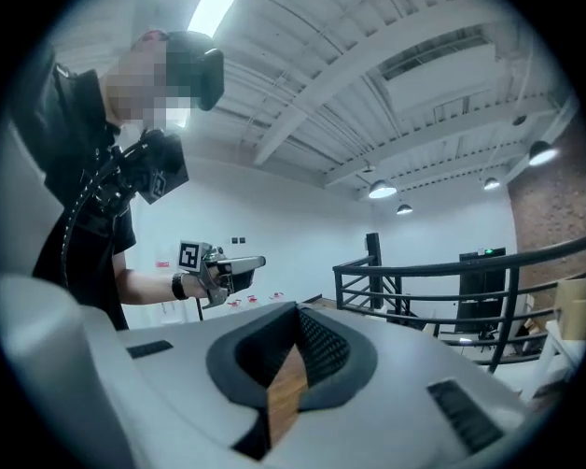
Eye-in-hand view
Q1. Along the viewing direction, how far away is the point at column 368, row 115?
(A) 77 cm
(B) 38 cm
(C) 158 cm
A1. (C)

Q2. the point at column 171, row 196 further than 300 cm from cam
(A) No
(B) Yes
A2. (A)

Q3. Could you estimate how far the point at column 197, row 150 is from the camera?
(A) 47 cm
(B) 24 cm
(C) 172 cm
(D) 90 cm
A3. (C)

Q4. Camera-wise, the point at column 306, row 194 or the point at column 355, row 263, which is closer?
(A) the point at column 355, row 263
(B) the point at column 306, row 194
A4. (A)

